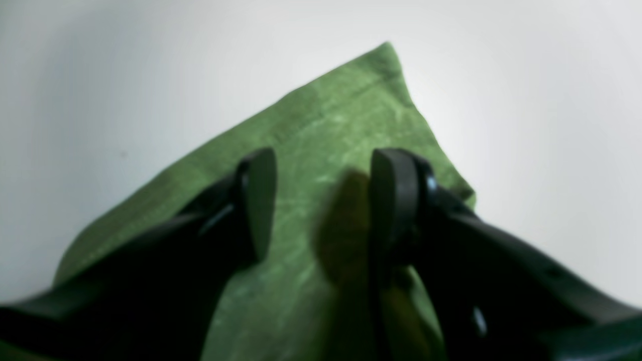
Camera-to-spot at pixel (358, 14) range? 0.155 m
Is the spot at pixel (145, 46) at a shallower depth than the spot at pixel (323, 310)? (Y/N) N
What distance is there between the spot at pixel (515, 80) and the spot at pixel (323, 310)? 0.168 m
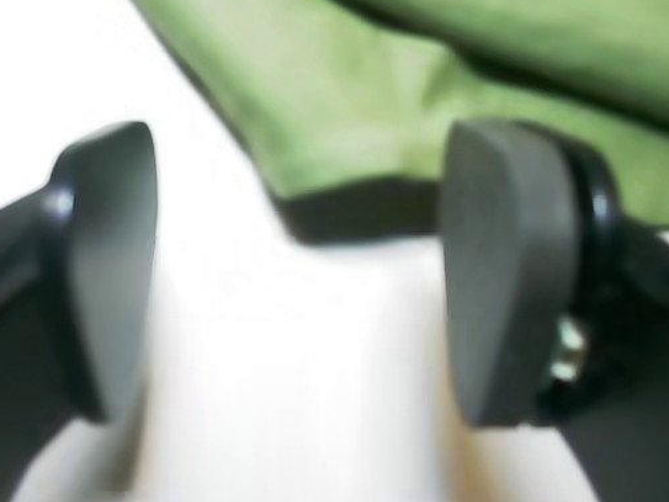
Camera-to-spot at pixel (167, 142) range? 0.145 m
What distance is there between the spot at pixel (238, 345) and the spot at pixel (495, 32)? 0.092 m
